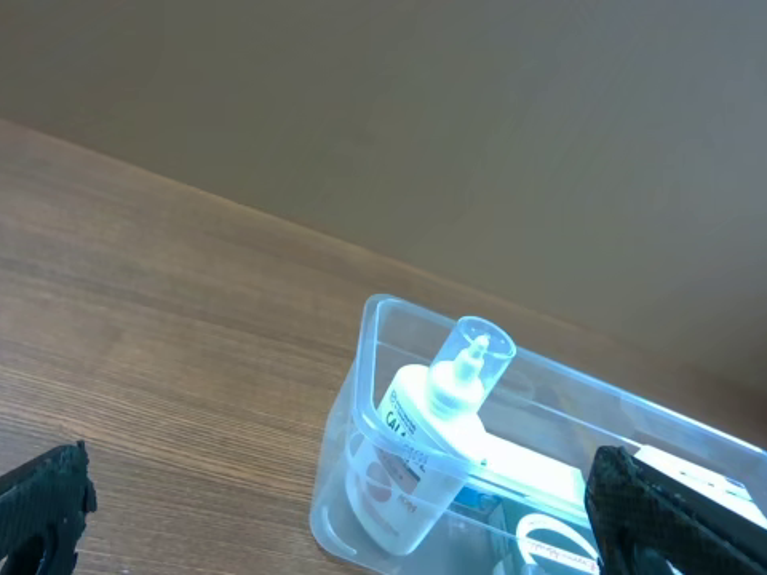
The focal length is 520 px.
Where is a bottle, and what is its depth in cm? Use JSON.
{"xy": [401, 487], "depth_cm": 23.5}
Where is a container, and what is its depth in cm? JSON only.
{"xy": [555, 414], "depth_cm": 36.5}
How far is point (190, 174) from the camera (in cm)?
58.6
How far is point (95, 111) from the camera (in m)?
0.547
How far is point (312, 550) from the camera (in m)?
0.273
